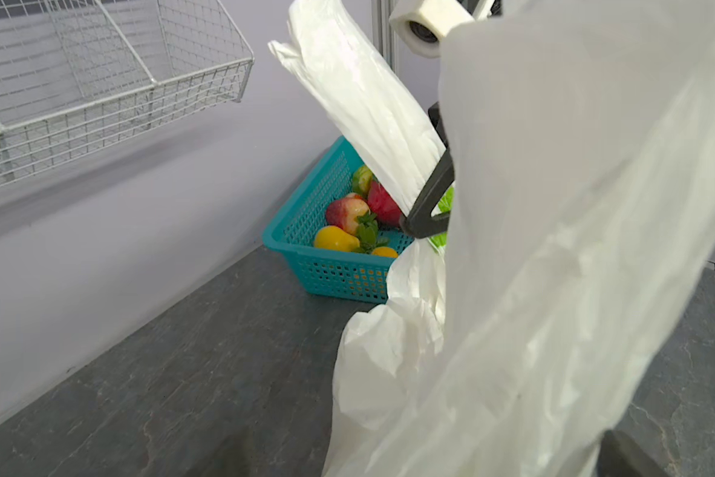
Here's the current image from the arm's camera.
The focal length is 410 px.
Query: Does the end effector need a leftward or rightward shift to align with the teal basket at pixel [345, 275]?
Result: The teal basket at pixel [345, 275]? left.
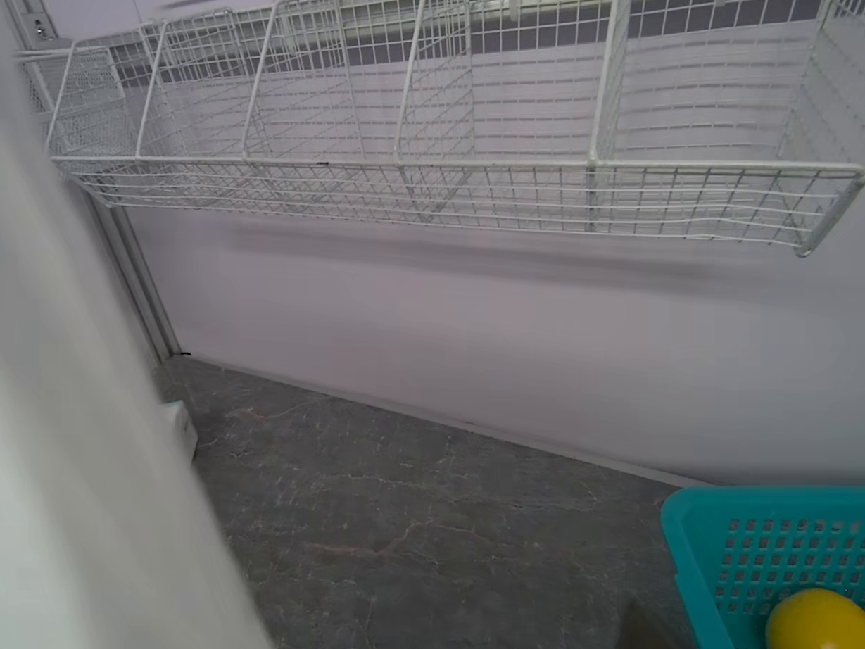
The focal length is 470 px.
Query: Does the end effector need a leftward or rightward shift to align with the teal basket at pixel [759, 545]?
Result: The teal basket at pixel [759, 545]? right.
